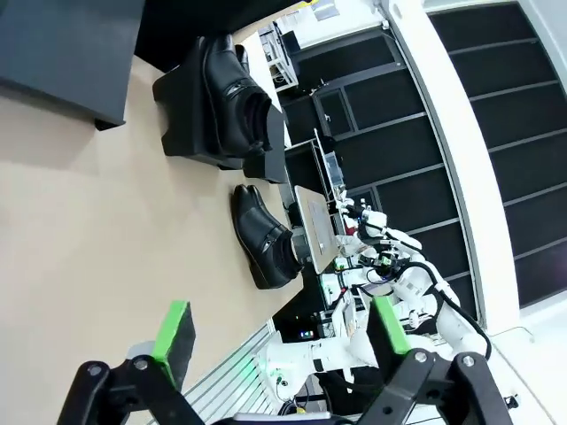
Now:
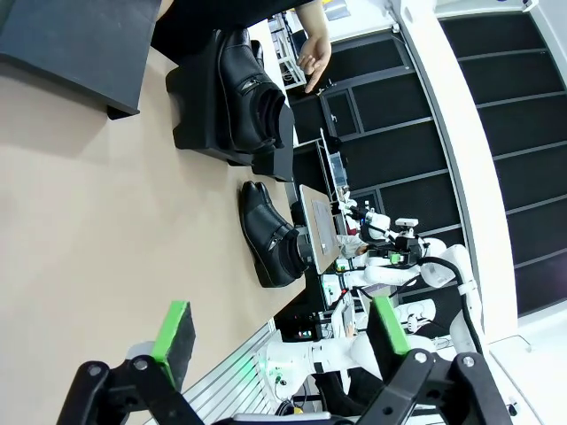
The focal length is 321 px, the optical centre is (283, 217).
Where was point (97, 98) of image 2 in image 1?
[84, 111]
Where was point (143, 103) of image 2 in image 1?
[129, 113]
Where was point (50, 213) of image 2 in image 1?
[44, 224]
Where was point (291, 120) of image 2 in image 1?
[284, 122]
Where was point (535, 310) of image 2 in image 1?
[537, 300]
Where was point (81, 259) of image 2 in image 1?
[75, 268]
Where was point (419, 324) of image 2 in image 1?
[420, 320]
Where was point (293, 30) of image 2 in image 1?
[283, 32]
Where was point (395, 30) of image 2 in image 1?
[385, 27]
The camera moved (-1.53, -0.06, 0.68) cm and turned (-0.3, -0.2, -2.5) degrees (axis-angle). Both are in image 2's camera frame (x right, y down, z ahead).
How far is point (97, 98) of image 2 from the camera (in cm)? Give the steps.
In image 1: (84, 111)
Lens distortion: too large to triangulate
Estimated depth ≈ 30.5 cm
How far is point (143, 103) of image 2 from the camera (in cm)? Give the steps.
In image 1: (129, 113)
Lens distortion: too large to triangulate
Estimated depth ≈ 47.3 cm
